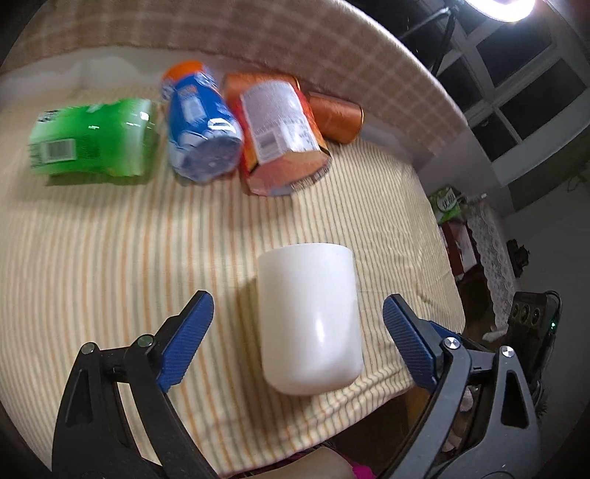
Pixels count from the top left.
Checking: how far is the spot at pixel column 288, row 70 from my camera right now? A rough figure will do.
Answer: 24 cm.
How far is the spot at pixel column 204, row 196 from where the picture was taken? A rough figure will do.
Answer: 19 cm.
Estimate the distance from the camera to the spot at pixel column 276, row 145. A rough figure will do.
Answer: 17 cm.
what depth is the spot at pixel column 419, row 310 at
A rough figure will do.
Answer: 29 cm.
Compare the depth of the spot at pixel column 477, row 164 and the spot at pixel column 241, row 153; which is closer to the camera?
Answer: The spot at pixel column 241, row 153.
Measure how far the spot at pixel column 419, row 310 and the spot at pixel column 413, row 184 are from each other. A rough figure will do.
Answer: 27 cm.
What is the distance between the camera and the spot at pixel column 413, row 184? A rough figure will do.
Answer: 43 cm.
